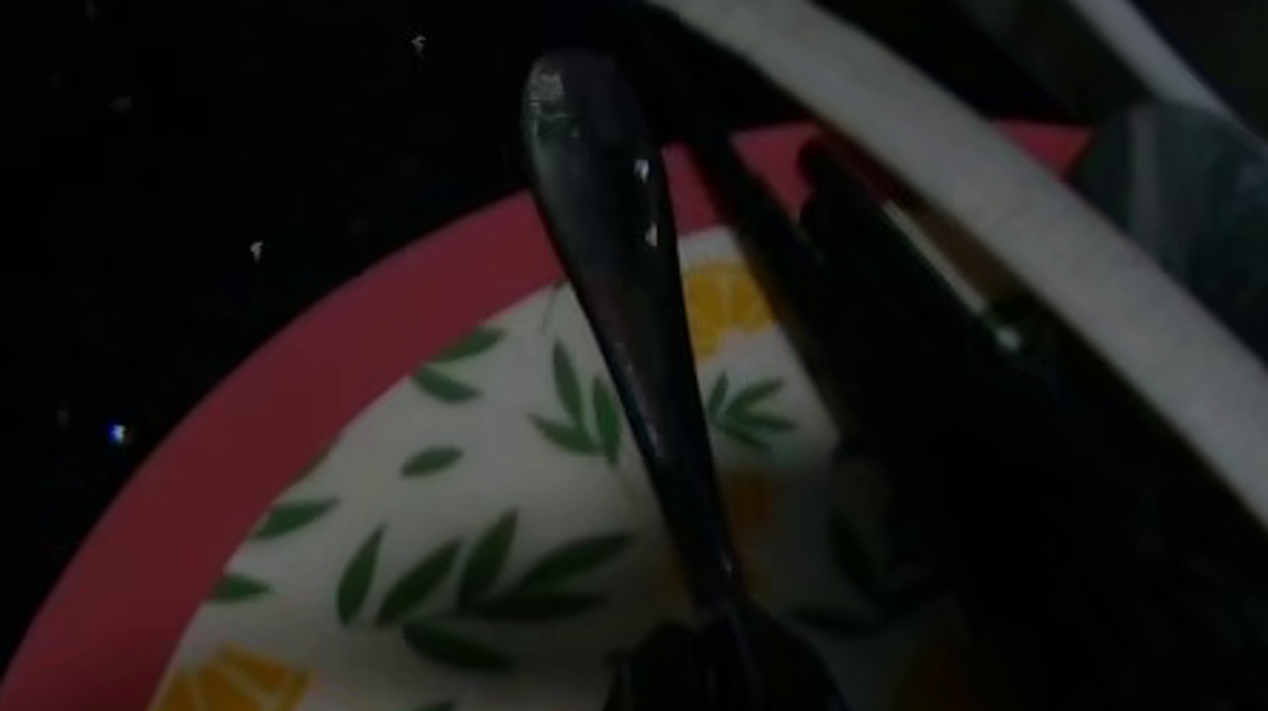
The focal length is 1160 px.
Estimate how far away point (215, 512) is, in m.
0.14
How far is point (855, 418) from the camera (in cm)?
14.7
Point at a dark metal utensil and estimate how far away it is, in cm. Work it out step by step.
Location: (629, 304)
Edges: (573, 52), (663, 521)
Size in pixels = sqrt((663 - 573)^2 + (521 - 52)^2) = 478 px
Real size: about 6.4 cm
Distance = focal length * real size / size in pixels = 1160 * 6.4 / 478 = 15.5 cm
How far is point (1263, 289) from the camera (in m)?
0.15
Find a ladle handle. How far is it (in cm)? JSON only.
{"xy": [1043, 246], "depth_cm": 14.4}
